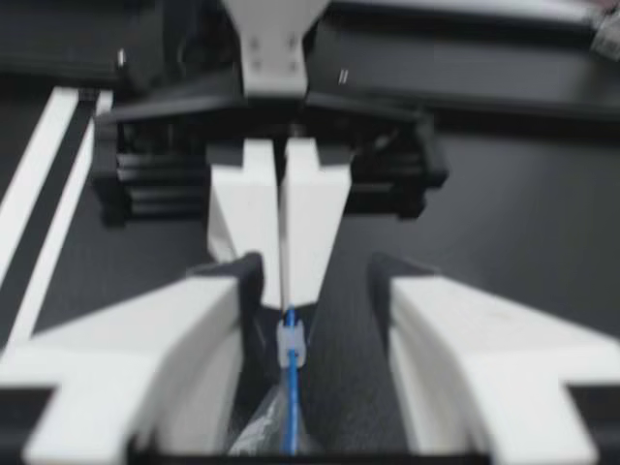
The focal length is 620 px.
Distance of the surface at x=21, y=199 from the lens, in cm?
=> The depth is 41.8 cm.
Please identify which of the surface at x=555, y=61 and the surface at x=54, y=114 is nearest the camera.
=> The surface at x=54, y=114 sits closer.
What depth would a depth sensor at the camera report for the surface at x=34, y=17, in cm?
=> 54.7 cm or so.
what's the real distance the surface at x=438, y=54 to the surface at x=555, y=61
Give it in cm.
=> Around 12.0 cm, point to point.
What's the spatial distance between the surface at x=506, y=93 and the surface at x=21, y=199, in cm?
=> Around 41.5 cm, point to point.
How long would a straight line from the surface at x=54, y=114 to the surface at x=34, y=17 be, in cm?
=> I'd say 13.4 cm.
Checking: how far is the surface at x=506, y=93 from my camera right now, in cm?
=> Approximately 56.1 cm.
